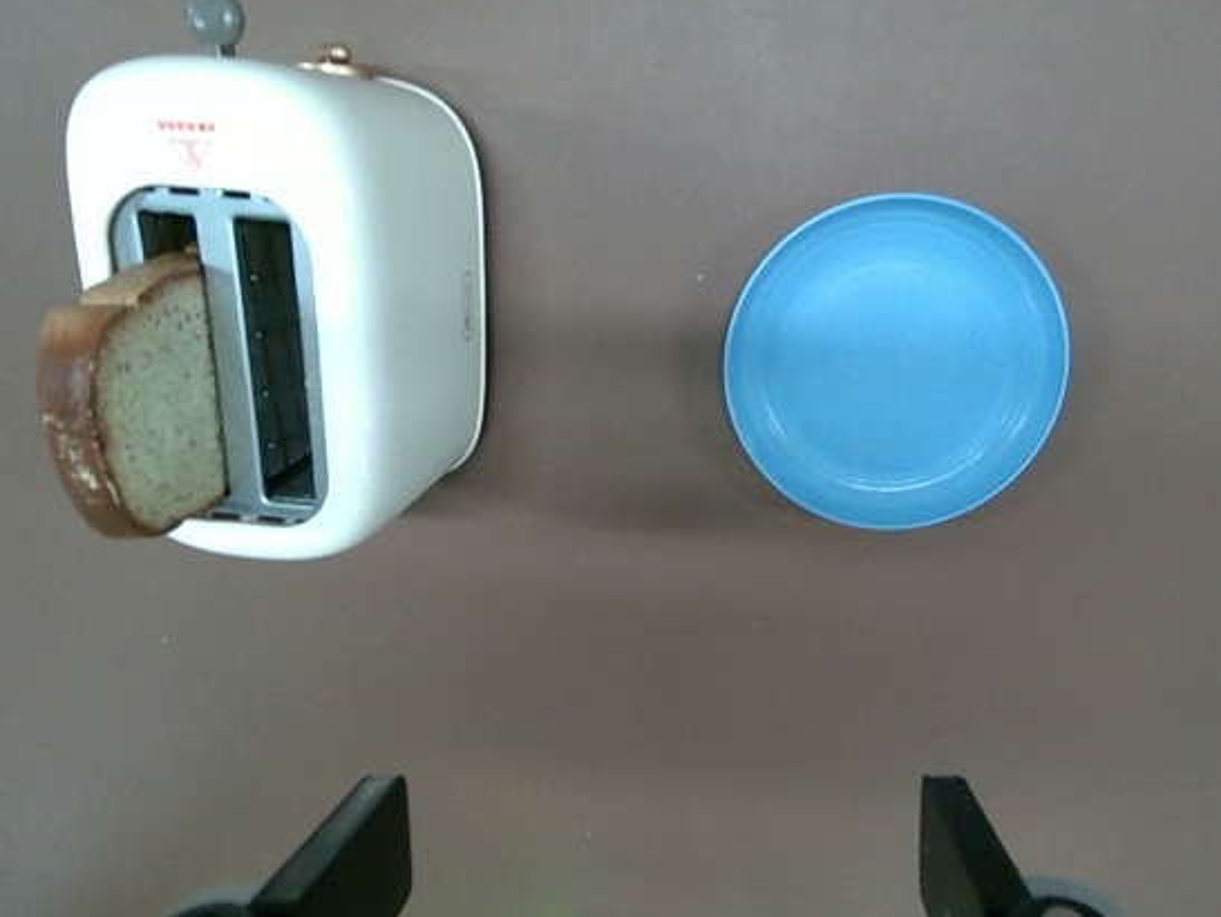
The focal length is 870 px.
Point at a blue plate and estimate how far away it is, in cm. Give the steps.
Location: (897, 343)
Edge pixels: (725, 362), (1067, 362)
Apparent size = 1067 − 725 = 342 px
Physical size ≈ 19.7 cm
Depth = focal length × physical size / apparent size = 870 × 19.7 / 342 = 50.1 cm
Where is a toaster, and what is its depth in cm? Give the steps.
Location: (320, 182)
Edge pixels: (262, 64), (313, 556)
Apparent size = √((313 − 262)² + (556 − 64)²) = 495 px
Physical size ≈ 21.4 cm
Depth = focal length × physical size / apparent size = 870 × 21.4 / 495 = 37.6 cm
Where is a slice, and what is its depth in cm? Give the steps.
Location: (126, 354)
Edge pixels: (115, 275), (145, 535)
Apparent size = √((145 − 115)² + (535 − 275)²) = 262 px
Physical size ≈ 10.4 cm
Depth = focal length × physical size / apparent size = 870 × 10.4 / 262 = 34.5 cm
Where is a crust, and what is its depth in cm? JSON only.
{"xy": [72, 338], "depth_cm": 31.4}
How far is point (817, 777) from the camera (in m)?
0.625
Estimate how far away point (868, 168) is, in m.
0.490
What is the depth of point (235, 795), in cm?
66.6
